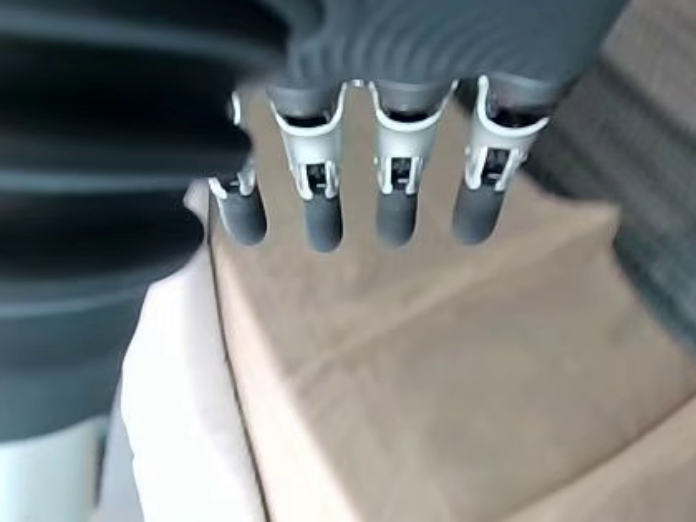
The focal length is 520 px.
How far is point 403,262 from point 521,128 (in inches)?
14.50

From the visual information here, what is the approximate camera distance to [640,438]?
0.445 m

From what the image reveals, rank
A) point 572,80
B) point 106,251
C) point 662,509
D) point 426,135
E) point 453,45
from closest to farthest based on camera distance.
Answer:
1. point 106,251
2. point 453,45
3. point 572,80
4. point 426,135
5. point 662,509

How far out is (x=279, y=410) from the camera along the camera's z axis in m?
0.438

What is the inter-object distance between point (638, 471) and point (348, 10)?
1.587ft

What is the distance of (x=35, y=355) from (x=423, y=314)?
422mm

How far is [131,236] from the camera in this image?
66mm

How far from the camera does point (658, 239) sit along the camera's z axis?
2.511ft

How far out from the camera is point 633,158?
77.0cm

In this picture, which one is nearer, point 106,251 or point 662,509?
point 106,251

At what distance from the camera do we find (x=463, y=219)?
0.156m

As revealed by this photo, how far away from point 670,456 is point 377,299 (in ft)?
0.916

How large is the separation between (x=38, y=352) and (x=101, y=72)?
0.036 m

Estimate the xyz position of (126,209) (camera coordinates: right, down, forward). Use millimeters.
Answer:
(-28, -6, 66)

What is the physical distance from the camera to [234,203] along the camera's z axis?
5.86 inches

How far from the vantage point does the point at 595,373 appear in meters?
0.478

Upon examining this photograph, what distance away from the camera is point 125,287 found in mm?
66

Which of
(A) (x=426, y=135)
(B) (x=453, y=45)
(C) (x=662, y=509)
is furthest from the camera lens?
(C) (x=662, y=509)

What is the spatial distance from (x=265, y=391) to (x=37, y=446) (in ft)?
1.258

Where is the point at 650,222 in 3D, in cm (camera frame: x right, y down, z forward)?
(41.9, -4.9, 76.9)

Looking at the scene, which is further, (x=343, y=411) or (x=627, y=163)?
(x=627, y=163)

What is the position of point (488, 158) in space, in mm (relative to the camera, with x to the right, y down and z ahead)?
(33, -24, 132)

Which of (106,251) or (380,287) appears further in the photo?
(380,287)
